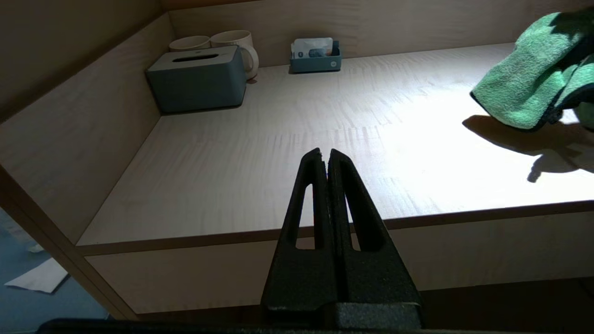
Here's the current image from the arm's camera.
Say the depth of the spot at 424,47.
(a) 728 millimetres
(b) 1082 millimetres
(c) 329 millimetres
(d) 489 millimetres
a
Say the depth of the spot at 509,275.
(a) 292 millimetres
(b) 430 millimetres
b
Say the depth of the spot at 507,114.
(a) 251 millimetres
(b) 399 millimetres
b
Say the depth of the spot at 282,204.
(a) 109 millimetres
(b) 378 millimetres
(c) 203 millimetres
b
